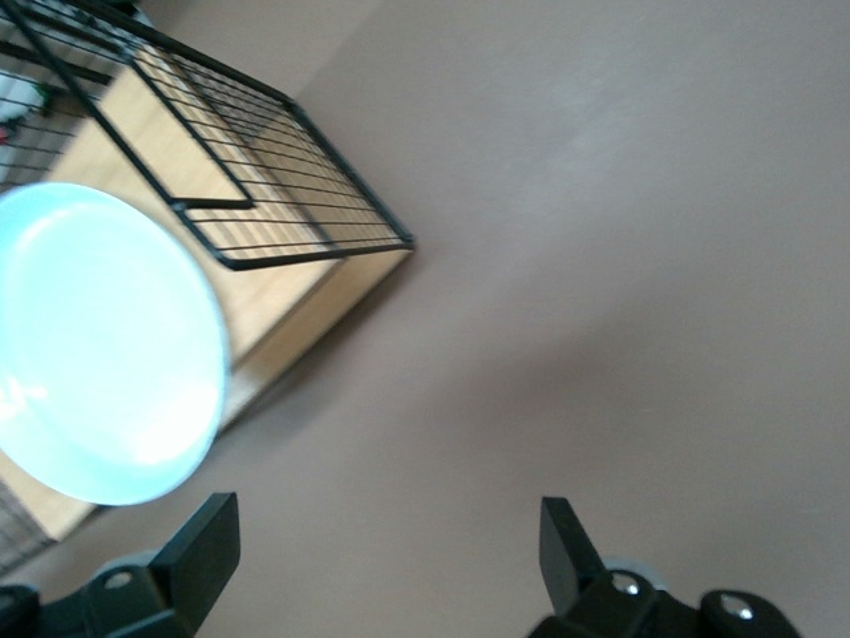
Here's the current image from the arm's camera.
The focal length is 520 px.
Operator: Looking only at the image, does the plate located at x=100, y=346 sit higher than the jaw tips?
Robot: Yes.
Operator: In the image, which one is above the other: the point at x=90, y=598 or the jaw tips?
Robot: The jaw tips.
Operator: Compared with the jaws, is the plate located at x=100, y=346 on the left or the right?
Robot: Left.
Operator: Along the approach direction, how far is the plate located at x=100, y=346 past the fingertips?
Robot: 14.2 cm.
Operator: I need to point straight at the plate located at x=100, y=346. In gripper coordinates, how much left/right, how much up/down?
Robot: 18.1 cm to the left, then 2.9 cm up.
